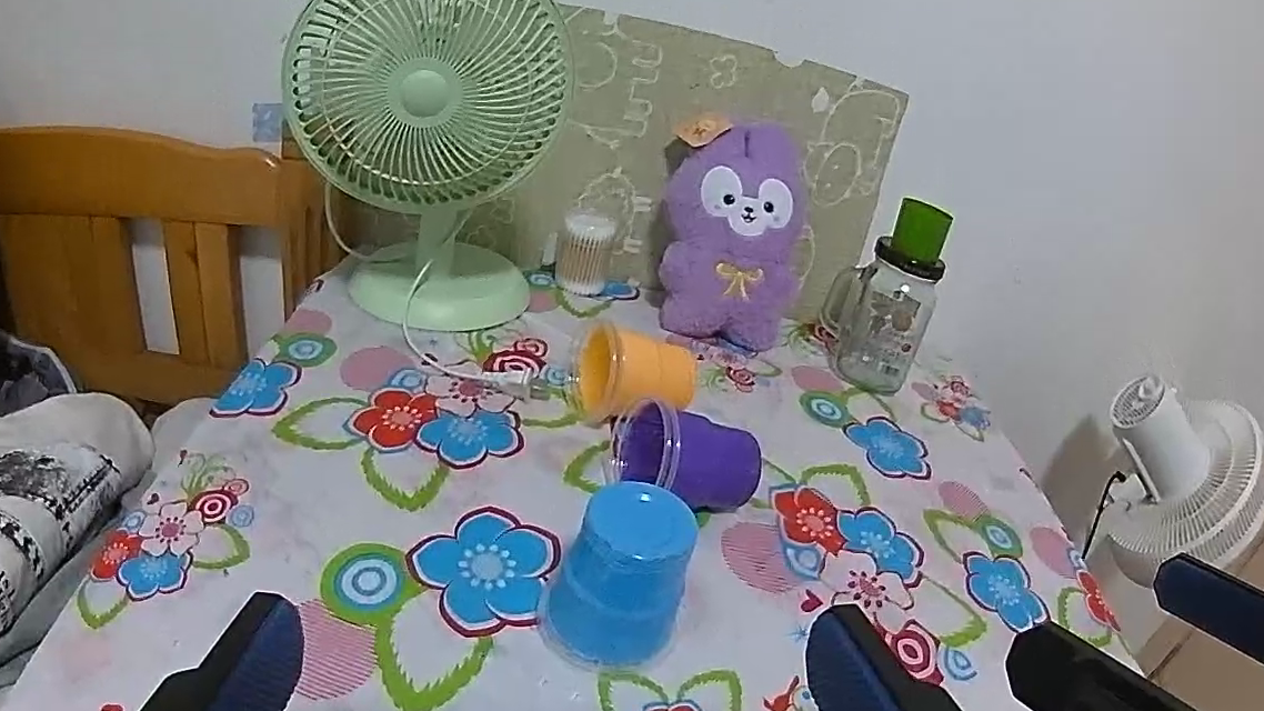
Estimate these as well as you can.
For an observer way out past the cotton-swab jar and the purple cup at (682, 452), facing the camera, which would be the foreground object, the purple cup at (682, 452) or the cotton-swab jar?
The cotton-swab jar.
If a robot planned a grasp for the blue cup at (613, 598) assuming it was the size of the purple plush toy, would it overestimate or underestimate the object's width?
Overestimate.
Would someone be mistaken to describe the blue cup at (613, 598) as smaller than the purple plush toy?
No.
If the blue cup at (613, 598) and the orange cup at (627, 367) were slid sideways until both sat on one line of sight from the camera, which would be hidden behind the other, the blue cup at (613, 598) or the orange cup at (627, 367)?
The orange cup.
